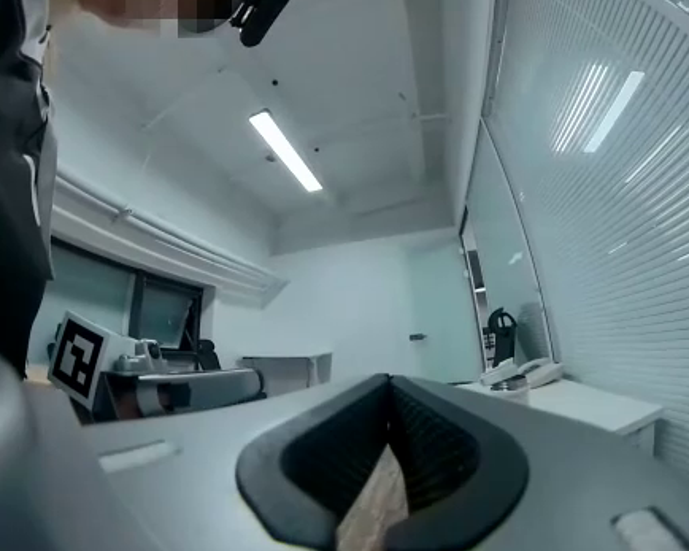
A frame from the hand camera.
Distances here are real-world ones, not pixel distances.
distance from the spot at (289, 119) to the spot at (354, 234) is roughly 1.92m
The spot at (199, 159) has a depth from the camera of 2.83m.
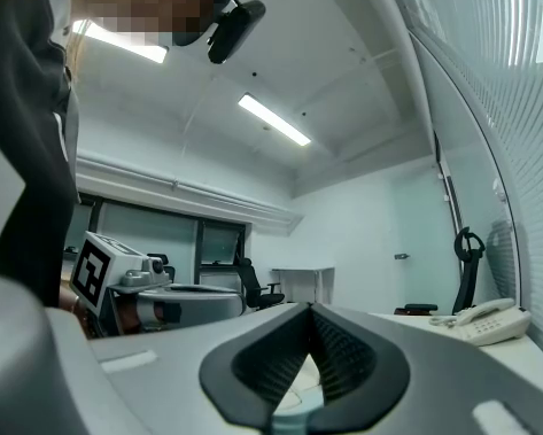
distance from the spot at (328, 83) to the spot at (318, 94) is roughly 0.26m
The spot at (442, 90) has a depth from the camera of 0.56m.
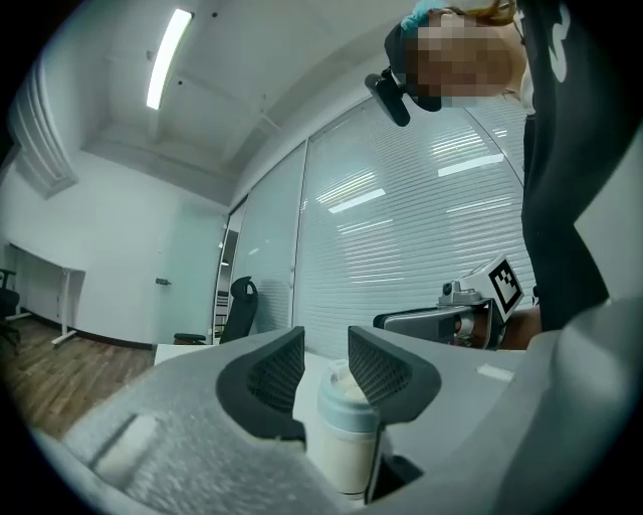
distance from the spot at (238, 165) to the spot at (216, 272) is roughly 2.23m
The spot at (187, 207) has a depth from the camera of 1.93m.
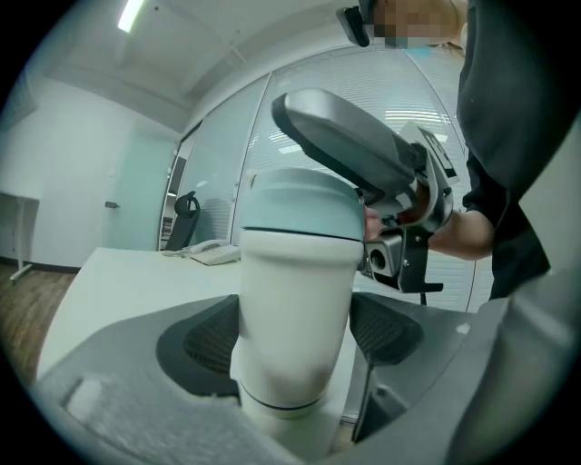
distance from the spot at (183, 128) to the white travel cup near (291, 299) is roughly 3.32m
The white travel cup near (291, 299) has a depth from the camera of 0.06m.
